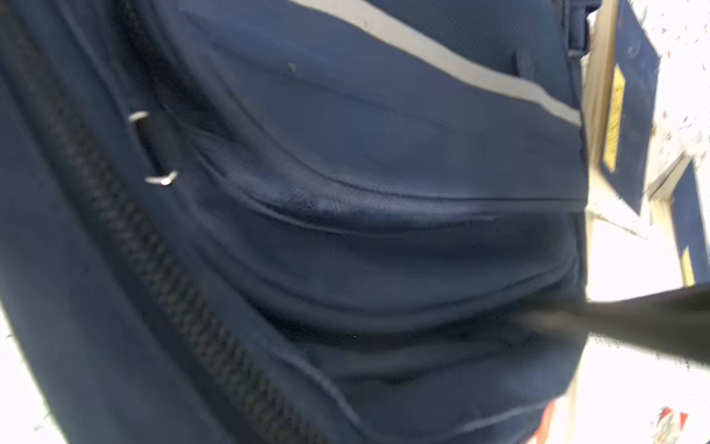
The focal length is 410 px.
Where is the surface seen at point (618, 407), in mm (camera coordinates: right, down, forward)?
(270, 175, 417)

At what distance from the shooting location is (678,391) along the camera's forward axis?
501 millimetres

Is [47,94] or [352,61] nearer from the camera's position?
[47,94]

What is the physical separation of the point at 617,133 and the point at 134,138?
425 mm

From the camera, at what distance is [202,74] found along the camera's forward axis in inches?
3.29

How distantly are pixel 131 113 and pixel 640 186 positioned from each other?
1.623 feet

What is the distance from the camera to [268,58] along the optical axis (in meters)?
0.094

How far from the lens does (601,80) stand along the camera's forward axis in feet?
1.178

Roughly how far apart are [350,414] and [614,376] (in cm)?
42.9

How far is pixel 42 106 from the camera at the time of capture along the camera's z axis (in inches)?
3.06

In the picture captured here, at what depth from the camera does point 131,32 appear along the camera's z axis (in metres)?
0.084

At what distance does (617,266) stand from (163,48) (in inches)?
17.96

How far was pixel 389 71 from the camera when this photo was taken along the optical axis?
0.393ft

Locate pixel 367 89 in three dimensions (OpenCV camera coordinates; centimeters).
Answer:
(0.4, -3.5, 11.3)

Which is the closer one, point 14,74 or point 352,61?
point 14,74

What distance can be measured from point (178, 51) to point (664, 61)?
587 millimetres

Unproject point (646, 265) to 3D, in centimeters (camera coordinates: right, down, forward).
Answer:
(33.0, 4.5, 44.9)

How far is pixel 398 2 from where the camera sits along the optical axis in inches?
5.08

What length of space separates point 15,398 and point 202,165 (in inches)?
5.29

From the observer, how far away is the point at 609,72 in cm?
36.5

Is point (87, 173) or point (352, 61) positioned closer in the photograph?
point (87, 173)
